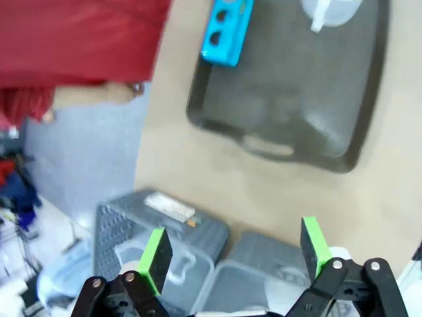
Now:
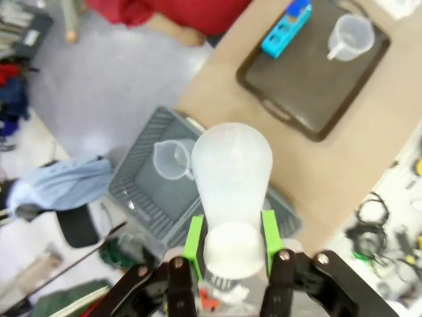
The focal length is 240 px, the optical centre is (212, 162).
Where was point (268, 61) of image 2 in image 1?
[226, 75]
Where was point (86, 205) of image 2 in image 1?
hidden
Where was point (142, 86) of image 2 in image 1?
[132, 142]
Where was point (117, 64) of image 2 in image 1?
[100, 128]
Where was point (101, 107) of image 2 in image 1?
[102, 177]
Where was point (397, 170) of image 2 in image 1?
out of view
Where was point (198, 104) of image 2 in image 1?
[158, 173]
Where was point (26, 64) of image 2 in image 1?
[20, 155]
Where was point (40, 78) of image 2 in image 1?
[38, 165]
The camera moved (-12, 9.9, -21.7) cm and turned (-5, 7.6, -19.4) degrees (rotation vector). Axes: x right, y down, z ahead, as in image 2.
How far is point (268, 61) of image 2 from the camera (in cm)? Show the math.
In image 1: (226, 75)
Lens distortion: too large to triangulate
Estimated depth: about 58.7 cm
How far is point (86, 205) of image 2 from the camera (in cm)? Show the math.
In image 1: hidden, so can't triangulate
Estimated depth: about 151.1 cm
